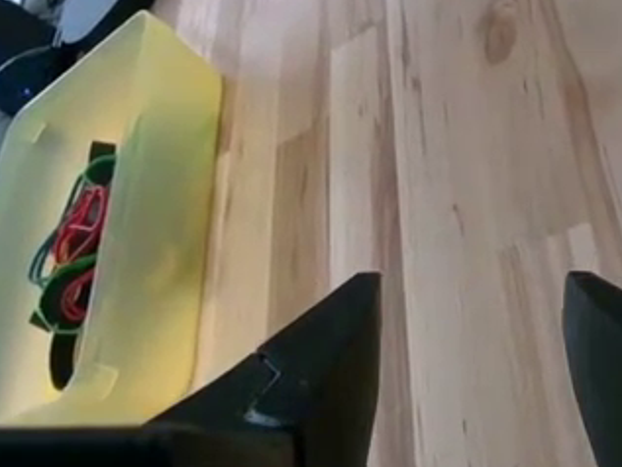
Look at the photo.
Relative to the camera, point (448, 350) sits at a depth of 0.25 m.
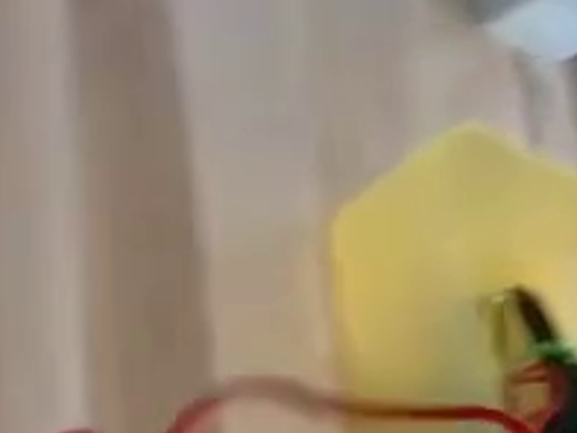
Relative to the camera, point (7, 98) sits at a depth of 0.28 m.
